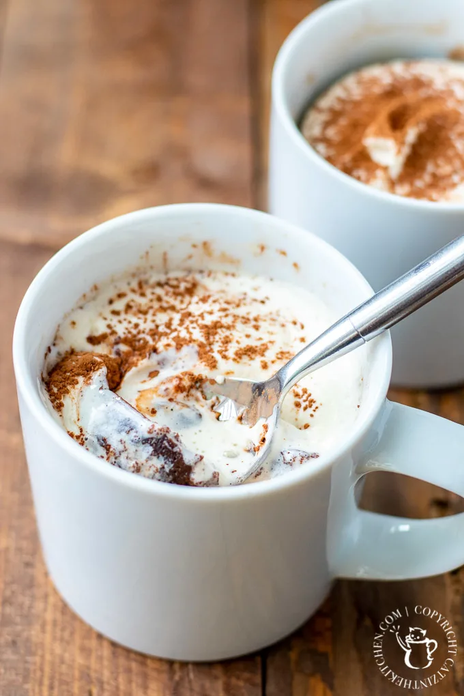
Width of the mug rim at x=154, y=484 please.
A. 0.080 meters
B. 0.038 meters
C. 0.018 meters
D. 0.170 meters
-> A
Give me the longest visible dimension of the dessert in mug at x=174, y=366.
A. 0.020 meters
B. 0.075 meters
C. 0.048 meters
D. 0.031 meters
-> B
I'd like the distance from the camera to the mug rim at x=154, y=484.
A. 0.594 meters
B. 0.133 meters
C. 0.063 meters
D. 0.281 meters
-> D
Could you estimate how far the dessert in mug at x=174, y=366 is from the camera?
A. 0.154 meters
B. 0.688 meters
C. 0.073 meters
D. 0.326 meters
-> D
